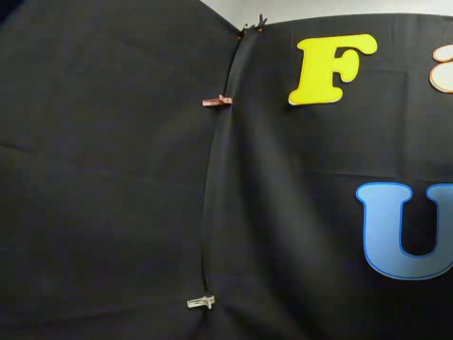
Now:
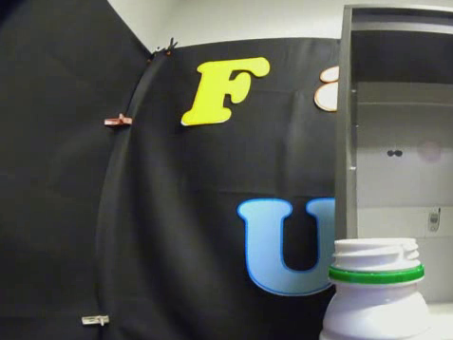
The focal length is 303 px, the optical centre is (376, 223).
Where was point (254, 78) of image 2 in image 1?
[363, 56]
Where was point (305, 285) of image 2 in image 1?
[422, 269]
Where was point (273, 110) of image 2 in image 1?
[386, 90]
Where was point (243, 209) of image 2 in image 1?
[361, 192]
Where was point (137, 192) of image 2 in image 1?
[243, 173]
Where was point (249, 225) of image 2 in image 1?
[367, 208]
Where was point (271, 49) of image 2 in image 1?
[374, 26]
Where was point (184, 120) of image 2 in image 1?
[292, 99]
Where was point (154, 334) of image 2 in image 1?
[260, 312]
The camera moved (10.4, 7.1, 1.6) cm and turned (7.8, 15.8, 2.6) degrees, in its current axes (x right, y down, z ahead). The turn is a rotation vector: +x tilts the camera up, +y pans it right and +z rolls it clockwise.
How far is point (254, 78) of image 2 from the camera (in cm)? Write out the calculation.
Match in image 1: (363, 56)
Lens distortion: too large to triangulate
Estimated depth ≈ 88.8 cm
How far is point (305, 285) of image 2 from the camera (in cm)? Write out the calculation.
Match in image 1: (422, 269)
Lens distortion: too large to triangulate
Estimated depth ≈ 80.4 cm
